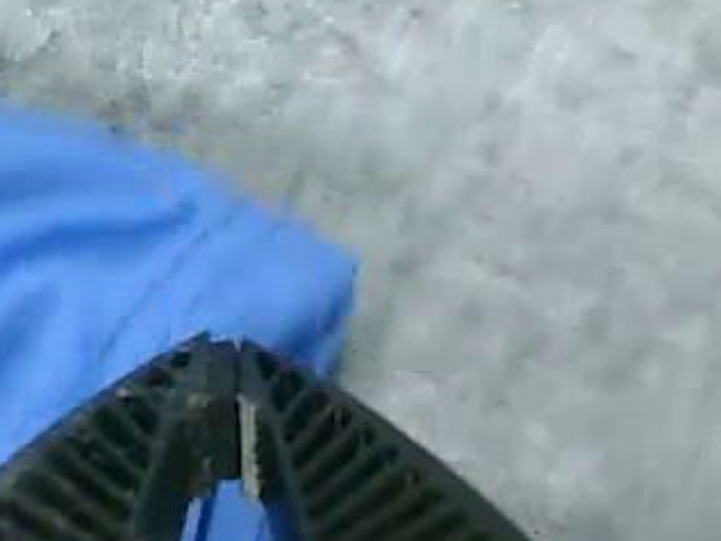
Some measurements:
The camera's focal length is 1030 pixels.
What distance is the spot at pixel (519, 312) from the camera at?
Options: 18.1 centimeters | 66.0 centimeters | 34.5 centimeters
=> 18.1 centimeters
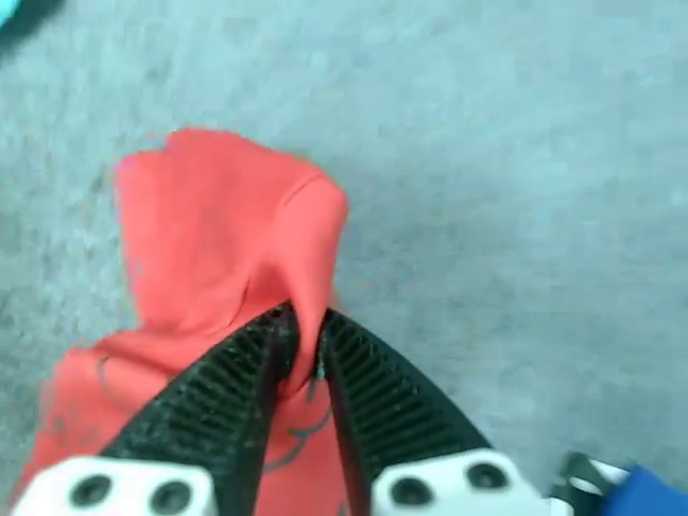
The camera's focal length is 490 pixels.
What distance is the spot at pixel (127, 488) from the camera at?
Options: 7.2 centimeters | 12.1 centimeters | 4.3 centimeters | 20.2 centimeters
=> 7.2 centimeters
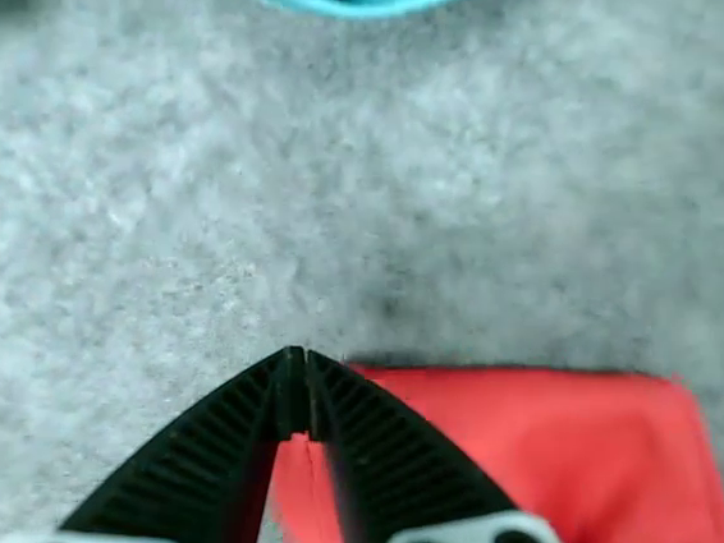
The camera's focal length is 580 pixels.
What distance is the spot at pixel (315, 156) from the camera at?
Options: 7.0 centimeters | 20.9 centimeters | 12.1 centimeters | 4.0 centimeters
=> 12.1 centimeters
